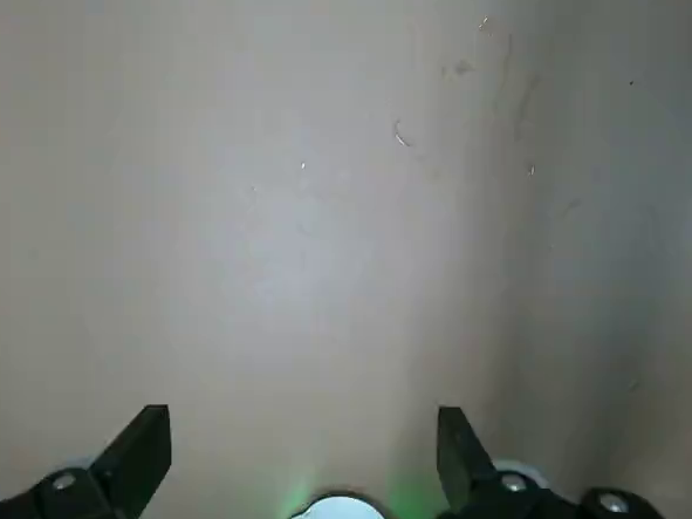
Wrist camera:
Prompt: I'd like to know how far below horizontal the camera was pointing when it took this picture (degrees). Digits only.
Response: 73

